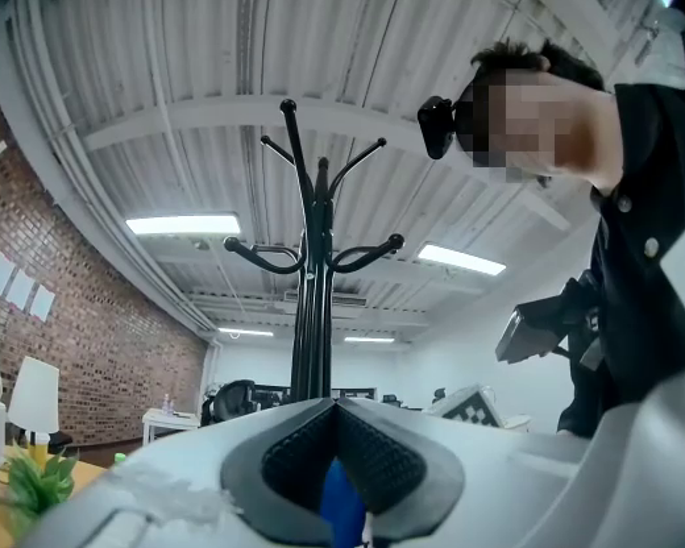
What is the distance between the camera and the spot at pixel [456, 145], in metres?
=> 1.327 m
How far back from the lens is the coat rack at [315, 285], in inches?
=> 10.7 in
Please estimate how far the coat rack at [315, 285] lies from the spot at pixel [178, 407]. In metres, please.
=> 5.426 m
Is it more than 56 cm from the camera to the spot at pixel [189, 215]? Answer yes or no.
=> Yes
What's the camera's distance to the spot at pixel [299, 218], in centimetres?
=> 227.8 cm
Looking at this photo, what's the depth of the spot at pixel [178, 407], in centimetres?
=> 302.5 cm
